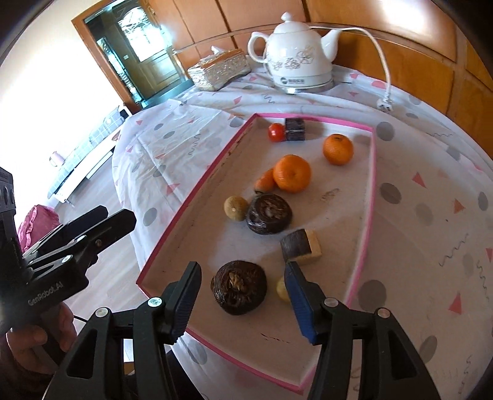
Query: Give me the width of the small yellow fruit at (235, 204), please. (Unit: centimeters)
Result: 2.6cm
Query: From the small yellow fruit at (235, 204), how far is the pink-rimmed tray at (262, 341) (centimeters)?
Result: 13.8cm
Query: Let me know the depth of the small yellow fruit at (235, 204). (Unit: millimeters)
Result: 198mm
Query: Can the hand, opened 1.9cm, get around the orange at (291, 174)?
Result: no
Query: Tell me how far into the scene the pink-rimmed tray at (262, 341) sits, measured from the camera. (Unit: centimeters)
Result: 14.0cm
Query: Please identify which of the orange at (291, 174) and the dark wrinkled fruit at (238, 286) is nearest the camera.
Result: the dark wrinkled fruit
